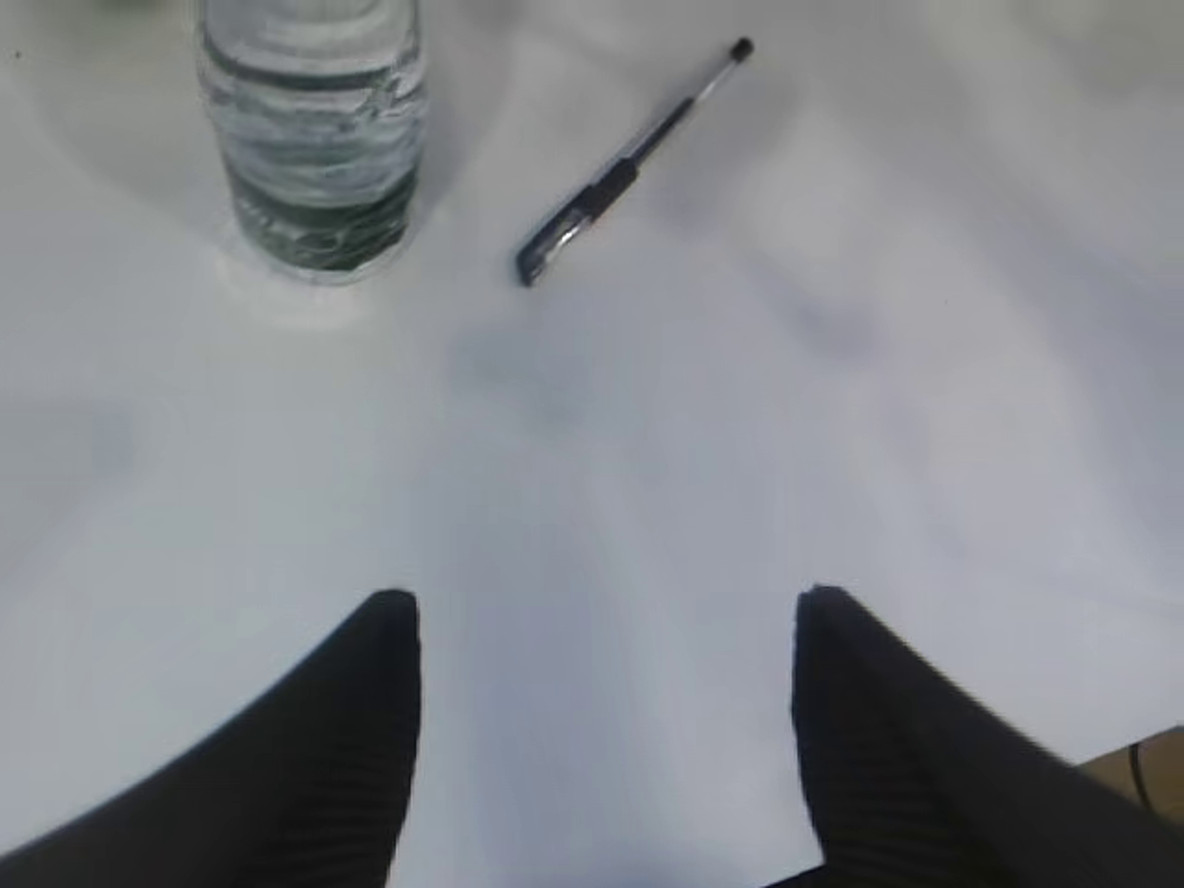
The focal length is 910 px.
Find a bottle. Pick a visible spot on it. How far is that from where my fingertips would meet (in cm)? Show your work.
Where the fingertips would meet: pixel (610, 653), depth ≈ 12.0 cm
Bottle: pixel (309, 82), depth ≈ 22.0 cm
Ahead = object depth - fingertip depth = 22.0 - 12.0 = 10.0 cm
Right of the fingertips ≈ -7.0 cm
Down from the fingertips ≈ -11.1 cm
Distance = sqrt(ahead^2 + right^2 + down^2) = sqrt(10.0^2 + (-7.0)^2 + (-11.1)^2) = 16.5 cm
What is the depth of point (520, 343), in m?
0.355
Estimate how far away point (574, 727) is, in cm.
33.4
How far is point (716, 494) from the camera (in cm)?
36.6
